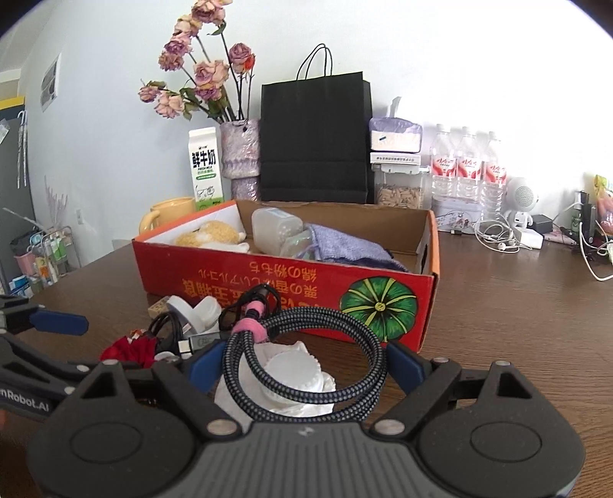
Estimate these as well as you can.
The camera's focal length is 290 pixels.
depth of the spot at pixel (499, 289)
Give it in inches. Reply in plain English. 11.8 inches or so.
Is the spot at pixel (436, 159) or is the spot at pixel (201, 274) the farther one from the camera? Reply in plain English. The spot at pixel (436, 159), by depth.
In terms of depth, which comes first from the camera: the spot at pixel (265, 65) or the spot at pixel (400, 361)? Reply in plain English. The spot at pixel (400, 361) is closer.
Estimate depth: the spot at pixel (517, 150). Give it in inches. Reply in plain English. Somewhere near 19.2 inches.
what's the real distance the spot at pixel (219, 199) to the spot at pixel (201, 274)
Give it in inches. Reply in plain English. Around 18.5 inches, point to point.
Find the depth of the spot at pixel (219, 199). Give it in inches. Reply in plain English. The spot at pixel (219, 199) sits about 26.5 inches away.
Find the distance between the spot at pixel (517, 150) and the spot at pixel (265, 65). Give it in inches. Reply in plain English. Estimated: 26.7 inches.
